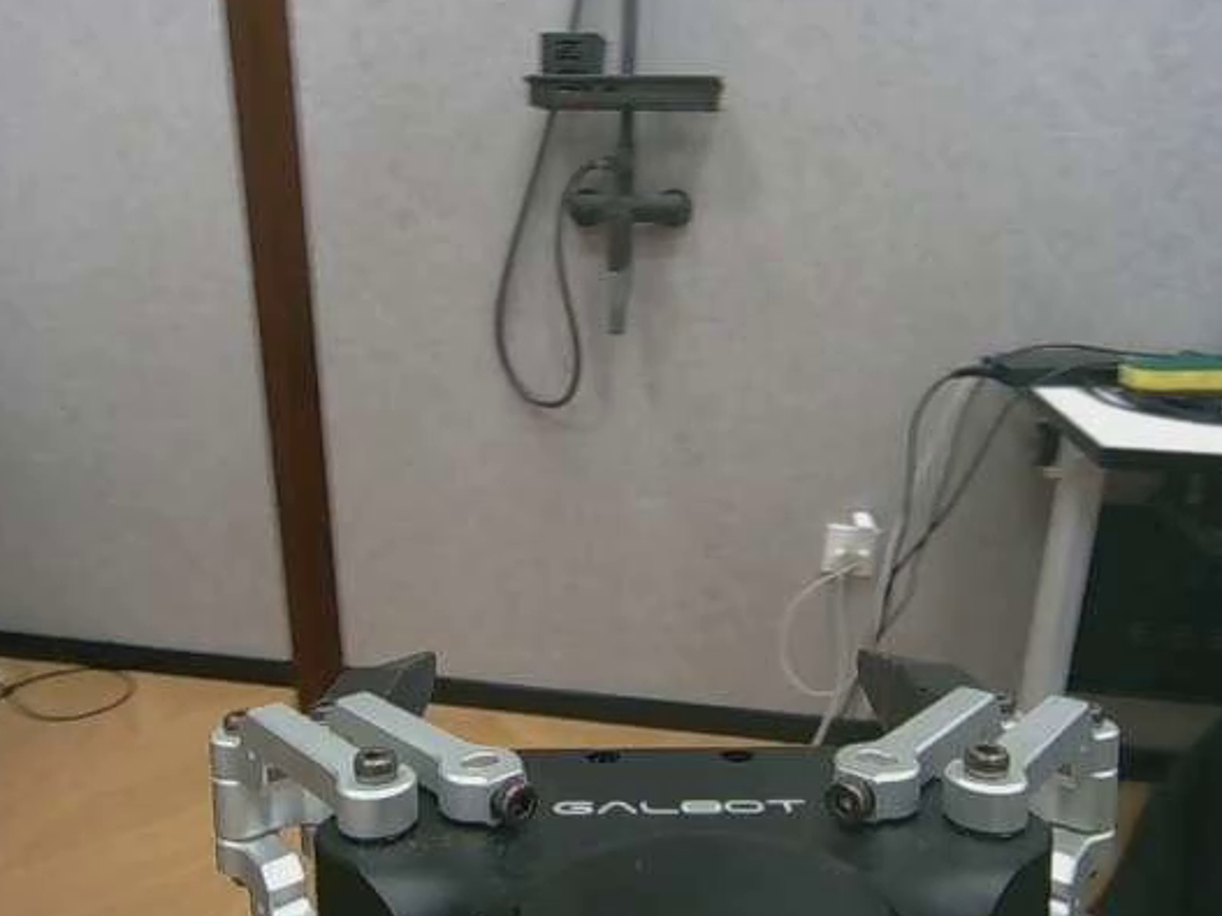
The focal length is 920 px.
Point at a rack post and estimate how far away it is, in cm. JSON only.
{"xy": [274, 288], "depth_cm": 73.4}
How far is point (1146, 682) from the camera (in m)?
1.328
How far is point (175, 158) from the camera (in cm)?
153.8
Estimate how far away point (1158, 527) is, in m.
1.259
